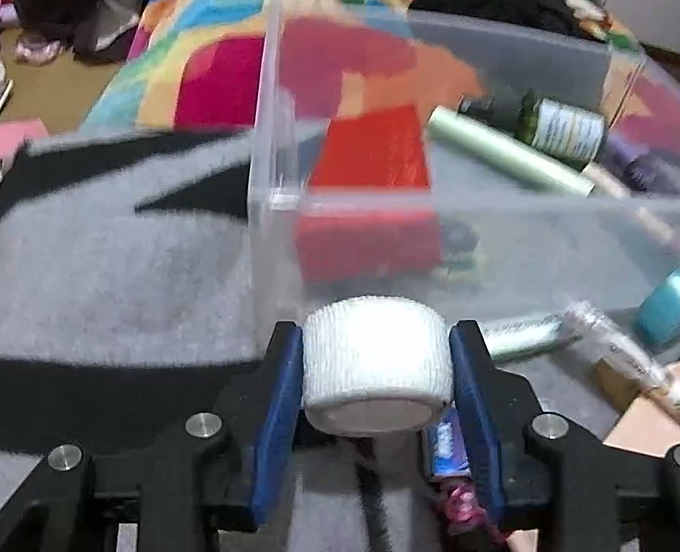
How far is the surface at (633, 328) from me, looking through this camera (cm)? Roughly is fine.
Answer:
20cm
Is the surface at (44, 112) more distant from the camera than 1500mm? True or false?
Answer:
false
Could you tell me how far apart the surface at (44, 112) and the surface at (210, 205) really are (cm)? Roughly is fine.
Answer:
64cm
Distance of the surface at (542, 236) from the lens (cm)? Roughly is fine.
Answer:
15cm
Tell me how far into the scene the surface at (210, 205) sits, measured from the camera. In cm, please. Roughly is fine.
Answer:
21cm
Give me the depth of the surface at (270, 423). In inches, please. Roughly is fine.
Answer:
3in
